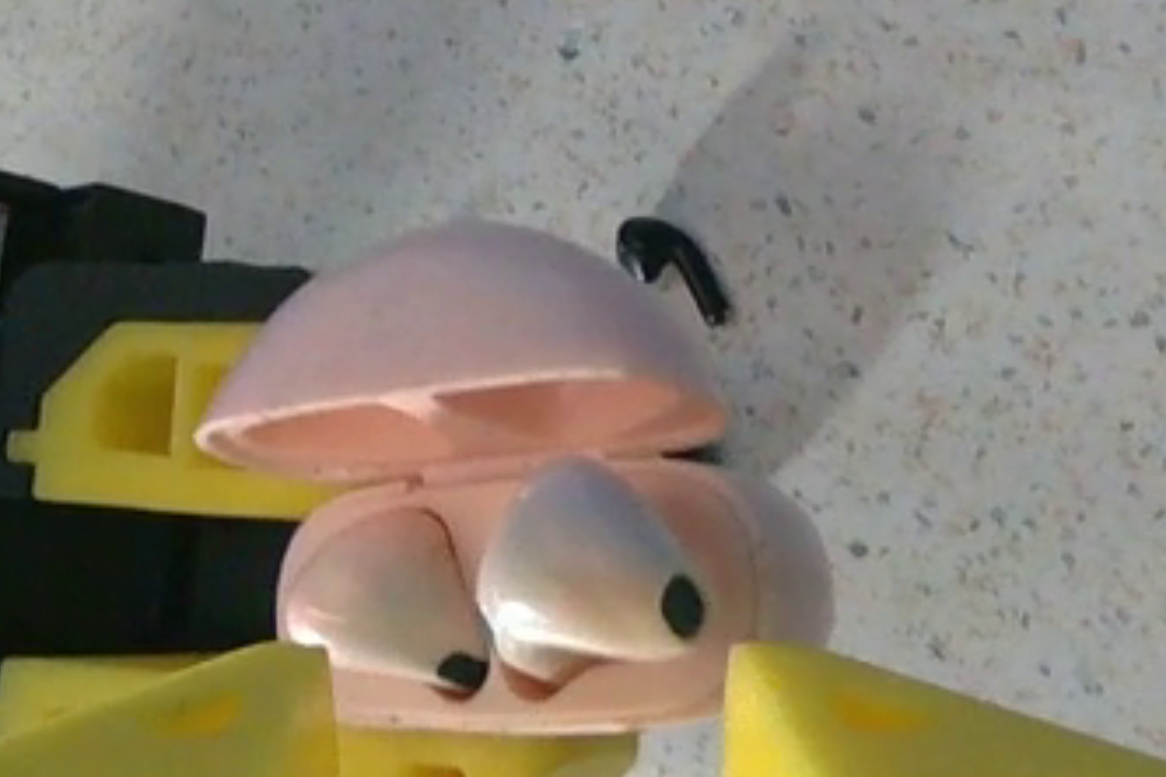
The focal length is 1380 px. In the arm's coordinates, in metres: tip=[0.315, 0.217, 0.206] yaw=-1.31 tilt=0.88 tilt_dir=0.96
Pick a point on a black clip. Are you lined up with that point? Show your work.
Black clip: pixel (653, 246)
Going straight down, the gripper lands at: (624, 683)
Offset right in the image: about -0.107 m, after correcting for the viewing angle (in raw pixels, the point is right of the landing spot)
Offset up in the image: about 0.061 m
Image right, in the arm's axes = (cos(yaw), sin(yaw)) = (cos(-1.31), sin(-1.31)) = (0.258, -0.966)
Image up, in the arm's axes = (-sin(yaw), cos(yaw)) = (0.966, 0.258)
Move = offset right * image right + offset up * image up = -0.107 * (0.258, -0.966) + 0.061 * (0.966, 0.258) = (0.031, 0.119) m
Target = tip + move = (0.315, 0.217) + (0.031, 0.119) = (0.346, 0.336) m
Length of the move = sqrt(0.031^2 + 0.119^2) = 0.123 m
Lined up (within 0.02 m)? 0.123 >= 0.02, so no
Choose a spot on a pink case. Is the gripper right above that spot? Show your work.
Pink case: pixel (481, 351)
Going straight down, the gripper lands at: (624, 683)
Offset right in the image: about -0.005 m
Offset up in the image: about 0.024 m
Image right, in the arm's axes = (cos(yaw), sin(yaw)) = (cos(-1.31), sin(-1.31)) = (0.258, -0.966)
Image up, in the arm's axes = (-sin(yaw), cos(yaw)) = (0.966, 0.258)
Move = offset right * image right + offset up * image up = -0.005 * (0.258, -0.966) + 0.024 * (0.966, 0.258) = (0.022, 0.011) m
Target = tip + move = (0.315, 0.217) + (0.022, 0.011) = (0.337, 0.228) m
Length of the move = sqrt(0.022^2 + 0.011^2) = 0.025 m
Lined up (within 0.02 m)? 0.025 >= 0.02, so no
